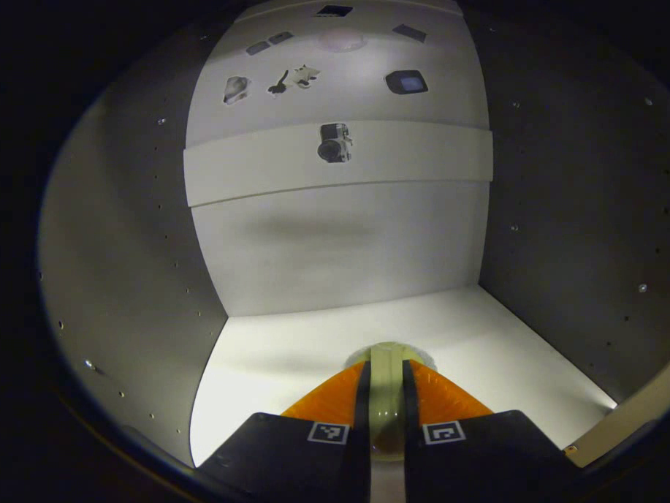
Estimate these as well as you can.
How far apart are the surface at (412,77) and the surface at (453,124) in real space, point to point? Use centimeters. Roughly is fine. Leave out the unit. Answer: 8
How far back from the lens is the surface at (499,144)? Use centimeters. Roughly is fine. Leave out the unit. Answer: 21
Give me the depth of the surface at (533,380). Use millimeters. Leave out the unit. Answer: 127
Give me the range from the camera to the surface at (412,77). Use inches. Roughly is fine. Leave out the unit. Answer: 7
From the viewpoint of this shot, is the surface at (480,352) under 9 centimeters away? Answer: no
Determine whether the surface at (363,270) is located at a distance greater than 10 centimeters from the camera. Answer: yes
